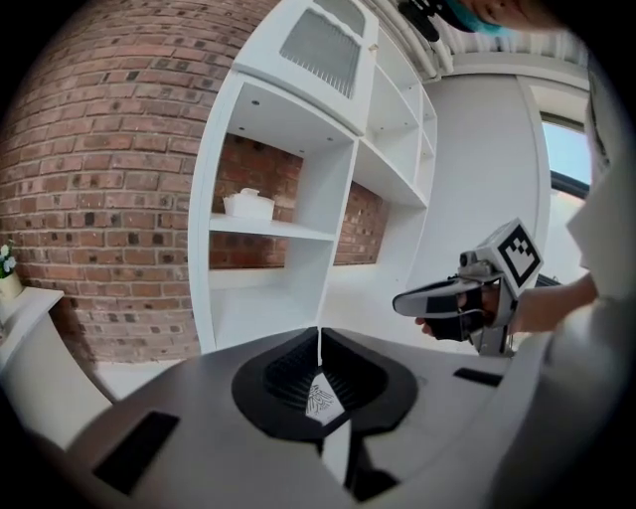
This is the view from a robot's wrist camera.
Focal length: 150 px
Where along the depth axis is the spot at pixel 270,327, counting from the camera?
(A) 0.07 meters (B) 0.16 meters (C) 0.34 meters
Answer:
C
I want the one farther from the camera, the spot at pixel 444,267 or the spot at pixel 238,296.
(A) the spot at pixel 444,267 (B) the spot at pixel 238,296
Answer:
A
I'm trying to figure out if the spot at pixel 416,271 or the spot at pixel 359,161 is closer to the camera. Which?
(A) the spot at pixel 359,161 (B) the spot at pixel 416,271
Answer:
A
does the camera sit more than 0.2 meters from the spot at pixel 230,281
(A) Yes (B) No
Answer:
A
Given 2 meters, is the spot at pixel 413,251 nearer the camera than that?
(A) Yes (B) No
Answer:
A
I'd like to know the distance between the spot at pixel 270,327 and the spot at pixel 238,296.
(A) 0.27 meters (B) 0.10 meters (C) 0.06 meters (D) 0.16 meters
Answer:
D
